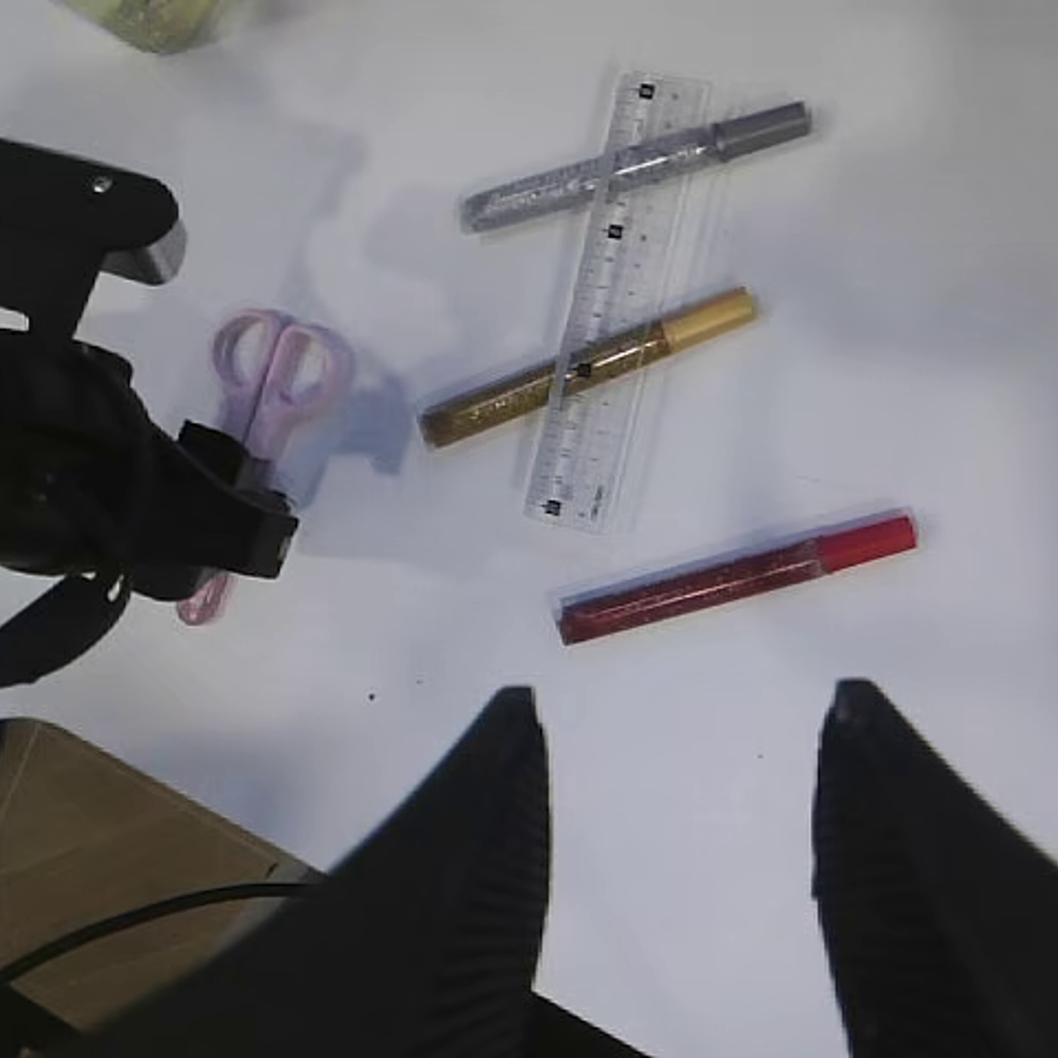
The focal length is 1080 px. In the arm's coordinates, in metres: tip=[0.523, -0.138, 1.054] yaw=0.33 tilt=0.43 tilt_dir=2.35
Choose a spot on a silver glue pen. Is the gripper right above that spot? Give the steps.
Silver glue pen: pixel (640, 162)
Going straight down, the gripper lands at: (809, 528)
Gap right in the picture: about -0.060 m
Gap up in the picture: about 0.130 m
Picture right, in the arm's axes = (cos(yaw), sin(yaw)) = (cos(0.33), sin(0.33)) = (0.946, 0.324)
Picture up, in the arm's axes = (-sin(yaw), cos(yaw)) = (-0.324, 0.946)
Move = gap right * picture right + gap up * picture up = -0.060 * (0.946, 0.324) + 0.130 * (-0.324, 0.946) = (-0.099, 0.104) m
Target = tip + move = (0.523, -0.138) + (-0.099, 0.104) = (0.424, -0.034) m
Length of the move = sqrt((-0.099)^2 + 0.104^2) = 0.144 m
Lined up (within 0.02 m)? 0.144 >= 0.02, so no
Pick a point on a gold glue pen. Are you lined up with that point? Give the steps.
Gold glue pen: pixel (583, 366)
Going straight down, the gripper lands at: (809, 528)
Gap right in the picture: about -0.080 m
Gap up in the picture: about 0.058 m
Picture right, in the arm's axes = (cos(yaw), sin(yaw)) = (cos(0.33), sin(0.33)) = (0.946, 0.324)
Picture up, in the arm's axes = (-sin(yaw), cos(yaw)) = (-0.324, 0.946)
Move = gap right * picture right + gap up * picture up = -0.080 * (0.946, 0.324) + 0.058 * (-0.324, 0.946) = (-0.094, 0.029) m
Target = tip + move = (0.523, -0.138) + (-0.094, 0.029) = (0.429, -0.109) m
Length of the move = sqrt((-0.094)^2 + 0.029^2) = 0.098 m
Lined up (within 0.02 m)? 0.098 >= 0.02, so no
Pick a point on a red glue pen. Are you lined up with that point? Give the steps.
Red glue pen: pixel (737, 574)
Going straight down, the gripper lands at: (809, 528)
Gap right in the picture: about -0.024 m
Gap up in the picture: about -0.015 m
Picture right, in the arm's axes = (cos(yaw), sin(yaw)) = (cos(0.33), sin(0.33)) = (0.946, 0.324)
Picture up, in the arm's axes = (-sin(yaw), cos(yaw)) = (-0.324, 0.946)
Move = gap right * picture right + gap up * picture up = -0.024 * (0.946, 0.324) + (-0.015) * (-0.324, 0.946) = (-0.018, -0.022) m
Target = tip + move = (0.523, -0.138) + (-0.018, -0.022) = (0.505, -0.160) m
Length of the move = sqrt((-0.018)^2 + (-0.022)^2) = 0.028 m
Lined up (within 0.02 m)? 0.028 >= 0.02, so no
